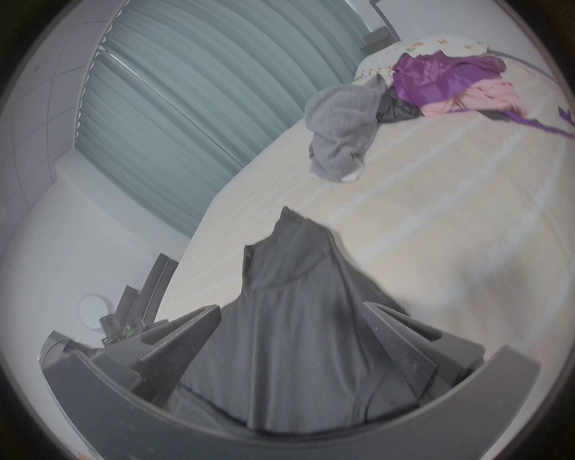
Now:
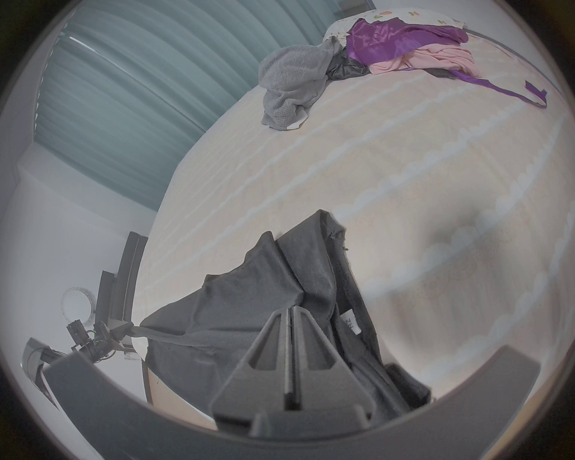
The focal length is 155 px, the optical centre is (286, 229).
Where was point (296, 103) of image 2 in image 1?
[352, 151]
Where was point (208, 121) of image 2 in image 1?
[246, 158]
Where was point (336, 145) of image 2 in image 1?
[408, 212]
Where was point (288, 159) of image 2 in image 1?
[349, 222]
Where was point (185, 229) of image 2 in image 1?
[219, 275]
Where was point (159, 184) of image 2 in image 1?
[195, 213]
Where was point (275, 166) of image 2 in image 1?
[332, 227]
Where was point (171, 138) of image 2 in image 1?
[209, 171]
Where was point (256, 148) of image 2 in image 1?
[303, 199]
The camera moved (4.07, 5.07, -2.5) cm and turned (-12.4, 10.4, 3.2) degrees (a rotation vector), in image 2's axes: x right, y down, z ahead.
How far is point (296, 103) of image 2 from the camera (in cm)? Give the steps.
In image 1: (352, 151)
Lens distortion: too large to triangulate
Depth ≈ 23.2 cm
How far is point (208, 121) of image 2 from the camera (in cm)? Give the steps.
In image 1: (246, 158)
Lens distortion: too large to triangulate
Depth ≈ 115.3 cm
